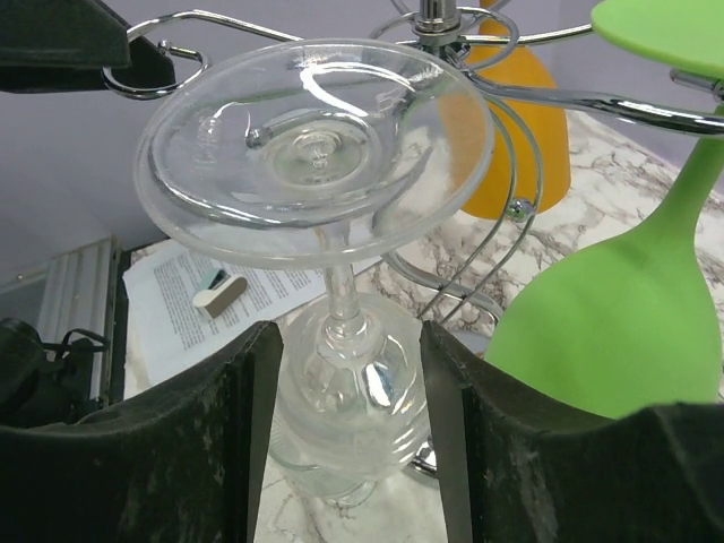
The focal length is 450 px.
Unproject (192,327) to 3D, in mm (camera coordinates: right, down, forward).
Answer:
(-201, 61, 515)

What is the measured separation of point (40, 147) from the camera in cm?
54.4

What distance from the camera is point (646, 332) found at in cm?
12.9

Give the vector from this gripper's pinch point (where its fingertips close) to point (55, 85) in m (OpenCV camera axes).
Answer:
(-0.131, -0.103, 0.044)

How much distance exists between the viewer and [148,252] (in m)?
0.622

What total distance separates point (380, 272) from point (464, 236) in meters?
0.112

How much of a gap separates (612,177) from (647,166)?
50 mm

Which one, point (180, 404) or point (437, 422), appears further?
point (437, 422)

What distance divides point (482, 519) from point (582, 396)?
0.078 meters

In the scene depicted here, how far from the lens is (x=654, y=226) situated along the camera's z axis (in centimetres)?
12.9

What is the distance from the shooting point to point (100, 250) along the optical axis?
64.8 centimetres

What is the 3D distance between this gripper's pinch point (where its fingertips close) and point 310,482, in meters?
0.191

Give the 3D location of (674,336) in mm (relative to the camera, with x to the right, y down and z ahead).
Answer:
(91, 18, 128)

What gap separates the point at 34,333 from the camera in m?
0.404

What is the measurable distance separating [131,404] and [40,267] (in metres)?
0.712

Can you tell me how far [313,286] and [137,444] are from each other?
0.465 meters

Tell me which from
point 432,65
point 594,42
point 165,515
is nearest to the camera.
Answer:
point 165,515

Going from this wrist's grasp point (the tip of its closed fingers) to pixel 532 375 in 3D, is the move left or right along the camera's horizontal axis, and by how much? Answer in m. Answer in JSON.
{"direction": "right", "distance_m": 0.061}

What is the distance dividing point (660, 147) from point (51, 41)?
2.185 ft

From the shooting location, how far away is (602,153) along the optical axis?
600 mm

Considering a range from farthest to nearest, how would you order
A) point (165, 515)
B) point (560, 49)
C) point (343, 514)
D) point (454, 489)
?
1. point (560, 49)
2. point (343, 514)
3. point (454, 489)
4. point (165, 515)

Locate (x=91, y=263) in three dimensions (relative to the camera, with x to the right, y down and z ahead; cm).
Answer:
(-39.6, -1.7, 63.3)

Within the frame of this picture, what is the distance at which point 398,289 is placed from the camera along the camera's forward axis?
1.650 ft

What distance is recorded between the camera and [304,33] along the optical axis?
1.819 ft

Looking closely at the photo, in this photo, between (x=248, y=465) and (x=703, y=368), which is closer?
(x=248, y=465)

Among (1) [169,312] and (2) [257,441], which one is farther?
(1) [169,312]

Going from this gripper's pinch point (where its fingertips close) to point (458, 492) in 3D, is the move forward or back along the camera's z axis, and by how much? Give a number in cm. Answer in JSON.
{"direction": "back", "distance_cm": 5.8}
